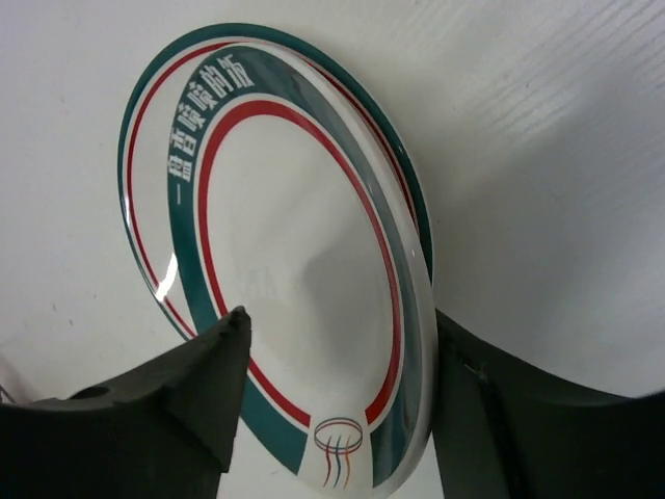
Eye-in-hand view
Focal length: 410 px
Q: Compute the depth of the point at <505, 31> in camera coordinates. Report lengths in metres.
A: 0.144
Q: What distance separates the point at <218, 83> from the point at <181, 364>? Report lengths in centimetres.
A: 12.7
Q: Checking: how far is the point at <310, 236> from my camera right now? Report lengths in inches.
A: 7.5
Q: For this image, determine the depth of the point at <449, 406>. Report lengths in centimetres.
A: 10.6
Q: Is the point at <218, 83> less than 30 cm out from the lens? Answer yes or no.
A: Yes
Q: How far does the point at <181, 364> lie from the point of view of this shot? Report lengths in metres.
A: 0.092
